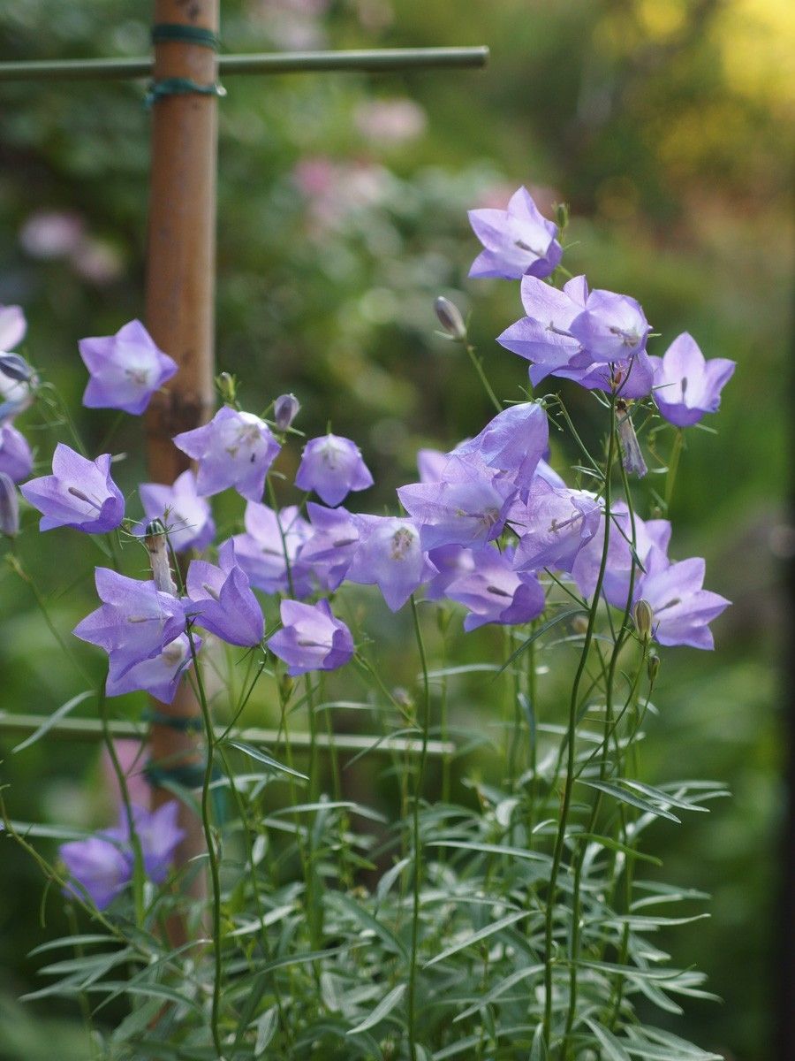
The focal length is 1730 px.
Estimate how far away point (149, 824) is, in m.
0.519
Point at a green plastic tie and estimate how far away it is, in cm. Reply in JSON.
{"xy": [179, 89], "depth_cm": 51.8}
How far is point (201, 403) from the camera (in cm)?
53.6
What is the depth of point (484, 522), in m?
0.395
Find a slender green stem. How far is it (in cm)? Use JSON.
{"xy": [571, 751], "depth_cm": 39.0}
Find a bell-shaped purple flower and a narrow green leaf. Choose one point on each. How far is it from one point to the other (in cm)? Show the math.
Bell-shaped purple flower: at (460, 504), depth ≈ 39.4 cm
Narrow green leaf: at (478, 935), depth ≈ 40.2 cm
Difference across the image ≈ 10.0 cm
Depth difference = 40.2 - 39.4 = 0.8 cm
Total distance = √(difference across the image² + depth difference²) = √(10.0² + 0.8²) = 10.0 cm
